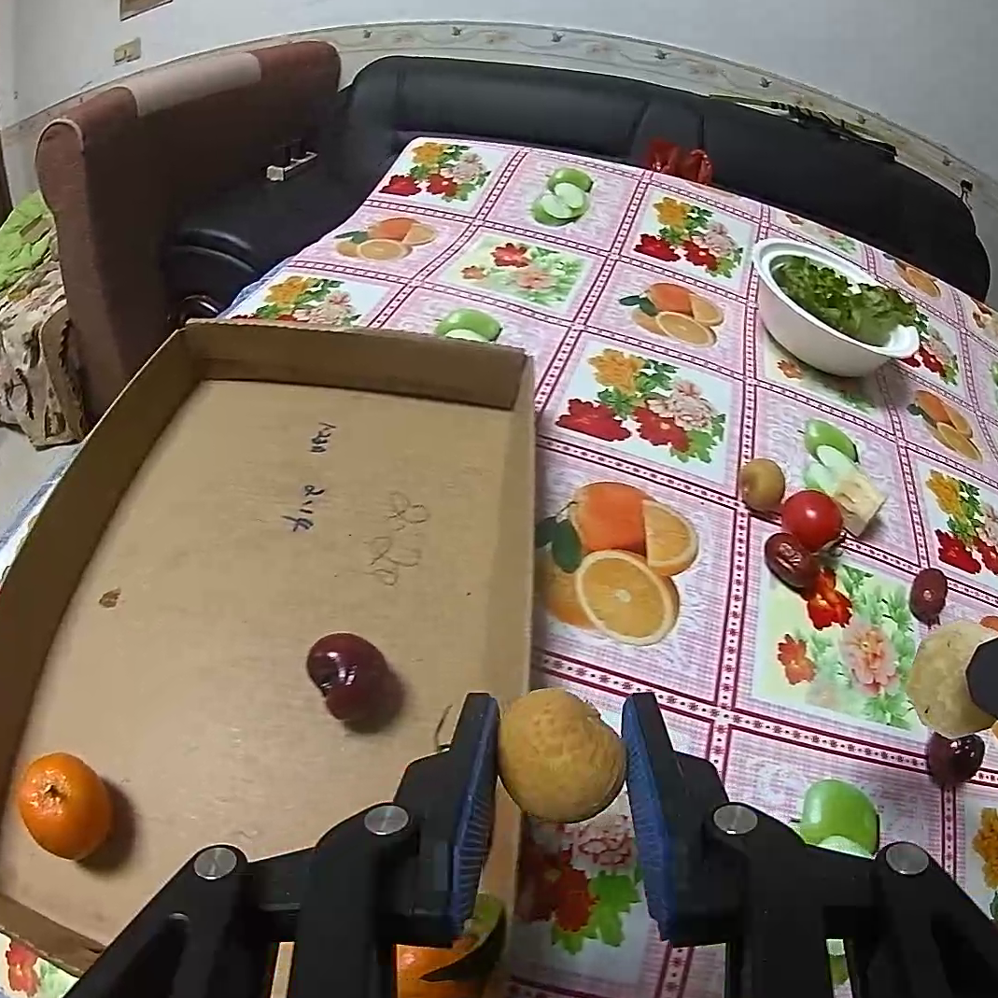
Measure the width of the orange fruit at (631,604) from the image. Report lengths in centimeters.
About 4.8 cm.
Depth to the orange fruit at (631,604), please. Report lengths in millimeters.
It's about 243 mm away.
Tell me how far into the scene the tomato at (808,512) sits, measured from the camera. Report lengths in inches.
Estimated at 10.4 in.
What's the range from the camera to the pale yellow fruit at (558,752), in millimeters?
Around 105 mm.
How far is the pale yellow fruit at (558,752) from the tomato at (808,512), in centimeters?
Around 20.9 cm.
